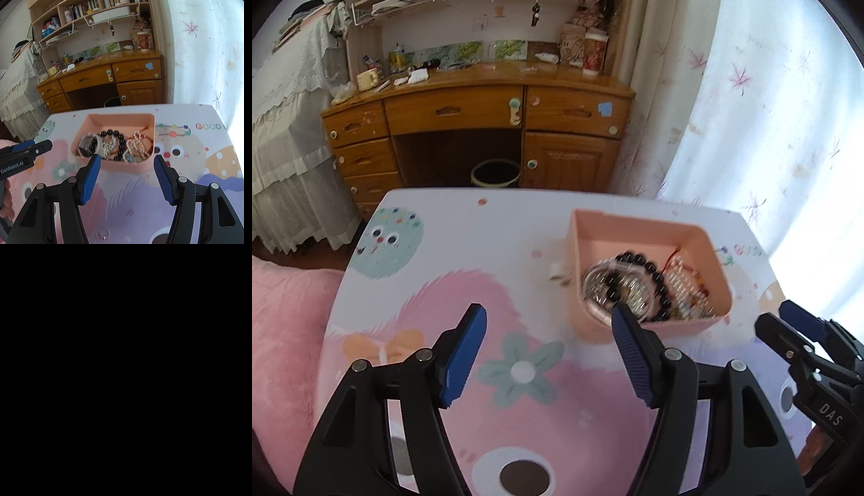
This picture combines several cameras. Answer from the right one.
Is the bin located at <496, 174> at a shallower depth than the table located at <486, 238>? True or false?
False.
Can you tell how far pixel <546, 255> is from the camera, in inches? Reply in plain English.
Pixel <546, 255> sits 10.8 inches from the camera.
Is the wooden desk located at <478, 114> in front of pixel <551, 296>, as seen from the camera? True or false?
False.
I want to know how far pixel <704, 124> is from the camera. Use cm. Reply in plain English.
Pixel <704, 124> sits 37.9 centimeters from the camera.
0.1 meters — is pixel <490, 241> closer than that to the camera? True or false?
False.
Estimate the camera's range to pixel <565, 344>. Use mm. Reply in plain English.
The estimated depth of pixel <565, 344> from the camera is 213 millimeters.
